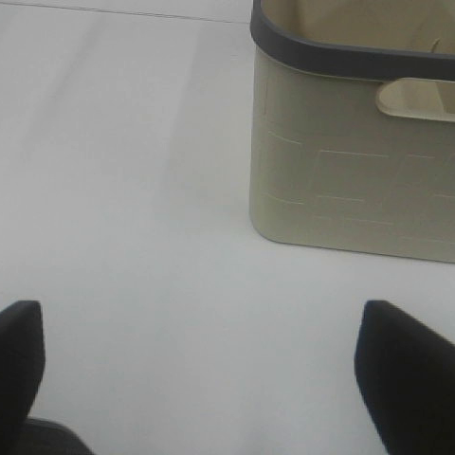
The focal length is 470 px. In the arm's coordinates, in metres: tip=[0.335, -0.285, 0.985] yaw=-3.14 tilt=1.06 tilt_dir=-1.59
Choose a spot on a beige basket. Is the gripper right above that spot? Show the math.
Beige basket: at (352, 181)
Going straight down, the gripper lands: below the image
Error right in the image ≈ 0.121 m
Error up in the image ≈ 0.188 m
Image right, in the arm's axes = (cos(yaw), sin(yaw)) = (cos(-3.14), sin(-3.14)) = (-1.000, -0.002)
Image up, in the arm's axes = (-sin(yaw), cos(yaw)) = (0.002, -1.000)
Move = error right · image right + error up · image up = 0.121 · (-1.000, -0.002) + 0.188 · (0.002, -1.000) = (-0.121, -0.188) m
New position = tip + move = (0.335, -0.285) + (-0.121, -0.188) = (0.214, -0.473) m
Distance to move = √((-0.121)² + (-0.188)²) = 0.224 m
Lined up (within 0.02 m)? 0.224 ≥ 0.02, so no
